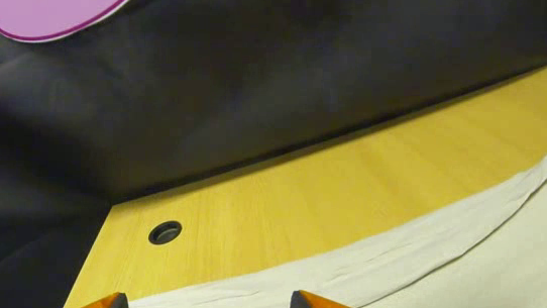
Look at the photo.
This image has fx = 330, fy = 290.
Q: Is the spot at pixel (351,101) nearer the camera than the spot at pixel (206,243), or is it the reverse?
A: spot at pixel (206,243)
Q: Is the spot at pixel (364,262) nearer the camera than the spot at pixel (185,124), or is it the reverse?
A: spot at pixel (364,262)
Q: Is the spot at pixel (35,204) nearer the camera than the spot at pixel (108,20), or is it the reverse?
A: spot at pixel (108,20)
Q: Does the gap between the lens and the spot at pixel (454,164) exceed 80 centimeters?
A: No.
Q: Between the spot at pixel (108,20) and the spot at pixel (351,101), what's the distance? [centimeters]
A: 38.5
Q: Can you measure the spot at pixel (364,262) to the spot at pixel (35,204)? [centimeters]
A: 50.7
